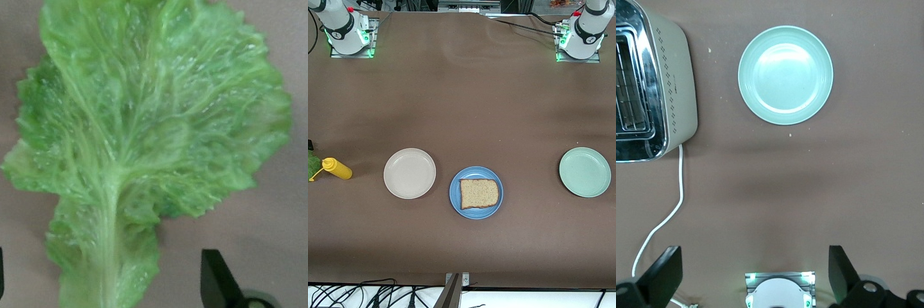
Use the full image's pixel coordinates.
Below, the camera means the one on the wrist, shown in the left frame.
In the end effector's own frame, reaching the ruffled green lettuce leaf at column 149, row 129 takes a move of 1.9 cm right, 6.2 cm up and 1.4 cm back.
